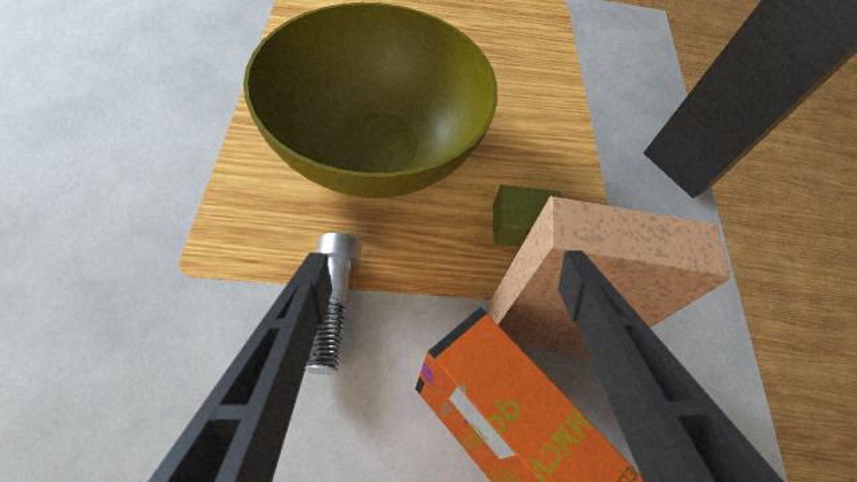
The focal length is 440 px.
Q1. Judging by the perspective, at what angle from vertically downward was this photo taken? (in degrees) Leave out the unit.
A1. 30

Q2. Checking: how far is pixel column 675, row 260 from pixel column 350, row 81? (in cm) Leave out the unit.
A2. 31

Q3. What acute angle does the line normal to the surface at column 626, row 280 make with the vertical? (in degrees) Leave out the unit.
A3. 90

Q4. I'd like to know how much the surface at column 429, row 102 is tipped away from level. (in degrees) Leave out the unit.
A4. 41

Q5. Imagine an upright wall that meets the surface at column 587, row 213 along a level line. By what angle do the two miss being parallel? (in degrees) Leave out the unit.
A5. 90

